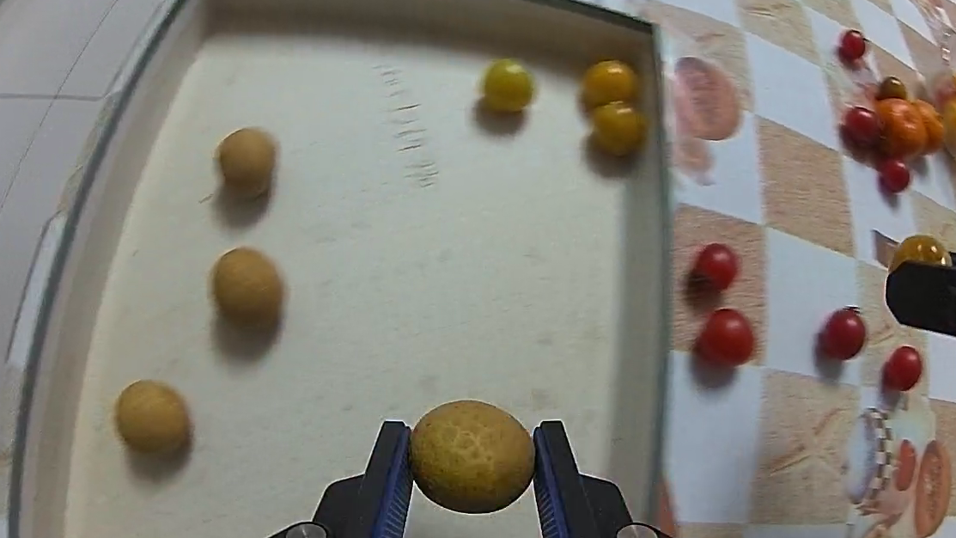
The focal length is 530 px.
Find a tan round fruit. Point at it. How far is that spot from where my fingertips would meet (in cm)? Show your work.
Where the fingertips would meet: pixel (472, 438), depth ≈ 13.1 cm
Tan round fruit: pixel (470, 452), depth ≈ 10.4 cm
Ahead = object depth - fingertip depth = 10.4 - 13.1 = -2.7 cm
Right of the fingertips ≈ 0.0 cm
Down from the fingertips ≈ -0.4 cm
Distance = sqrt(ahead^2 + right^2 + down^2) = sqrt((-2.7)^2 + 0.0^2 + (-0.4)^2) = 2.7 cm
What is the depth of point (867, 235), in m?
0.224
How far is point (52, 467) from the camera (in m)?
0.140
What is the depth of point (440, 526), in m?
0.166
